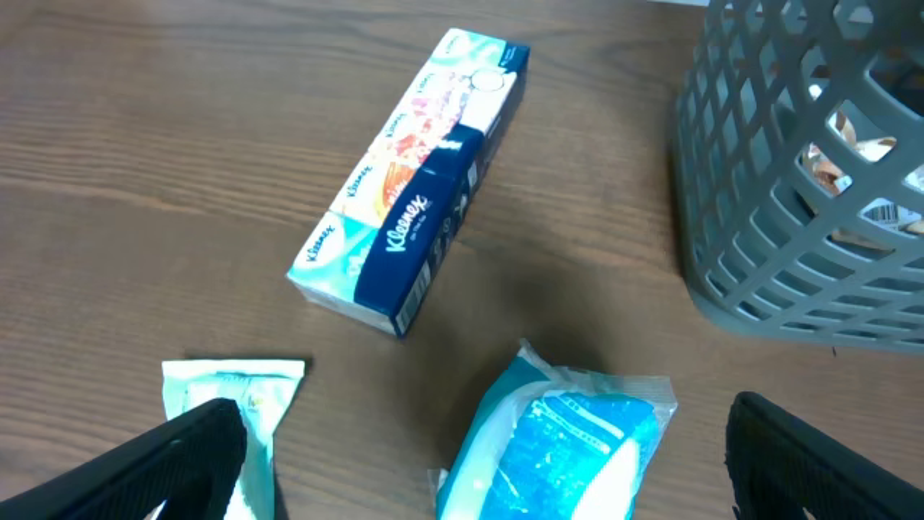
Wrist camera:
To align with the gripper, the pale green packet located at (257, 382) must be shifted in the image frame to the right.
the on-screen vertical direction for getting the tissue box located at (370, 257) to the pale green packet located at (257, 382) is down
Best lateral move for the gripper to line up with the tissue box located at (370, 257): left.
